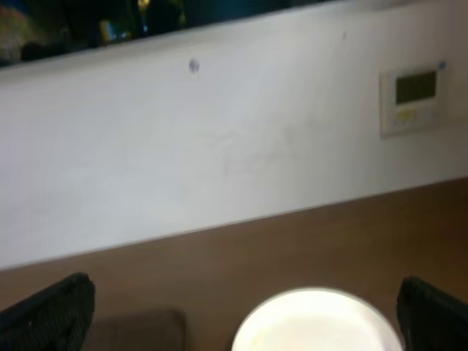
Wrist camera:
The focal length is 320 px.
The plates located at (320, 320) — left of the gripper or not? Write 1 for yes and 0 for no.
0

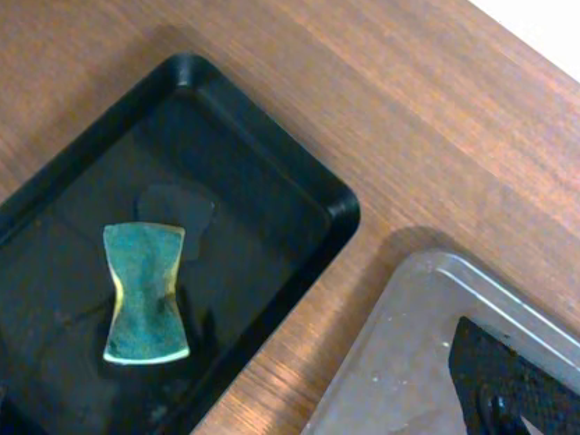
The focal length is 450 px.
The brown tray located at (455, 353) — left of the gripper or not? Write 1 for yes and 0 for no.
0

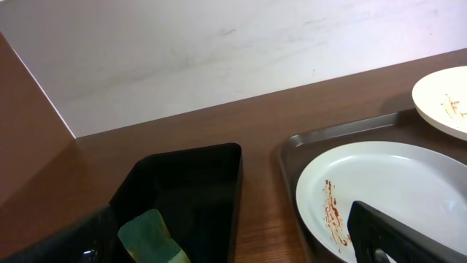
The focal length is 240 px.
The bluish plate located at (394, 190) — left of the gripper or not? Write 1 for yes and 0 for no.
0

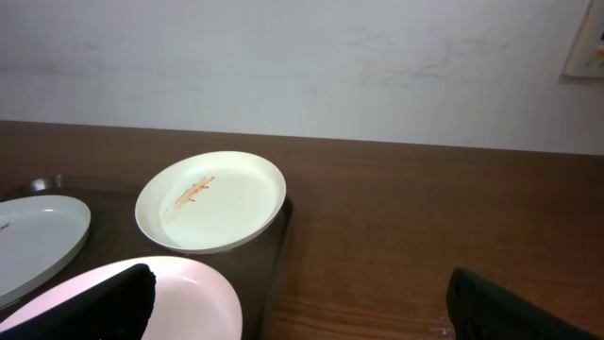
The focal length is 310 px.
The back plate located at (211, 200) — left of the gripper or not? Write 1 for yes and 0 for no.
1

